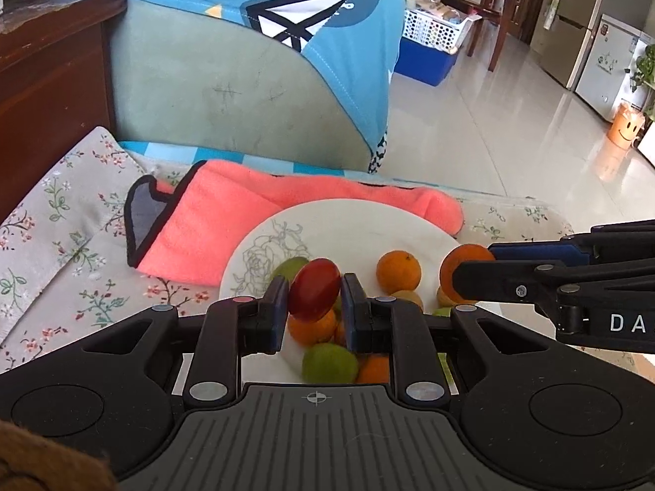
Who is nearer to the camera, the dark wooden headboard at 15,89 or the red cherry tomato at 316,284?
The red cherry tomato is the nearer one.
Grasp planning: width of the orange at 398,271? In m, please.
0.03 meters or so.
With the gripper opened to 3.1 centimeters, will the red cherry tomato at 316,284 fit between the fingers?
Yes
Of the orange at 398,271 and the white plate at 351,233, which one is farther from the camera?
The white plate is deeper.
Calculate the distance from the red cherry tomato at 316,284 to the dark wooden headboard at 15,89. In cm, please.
Roughly 27 centimeters in a straight line.
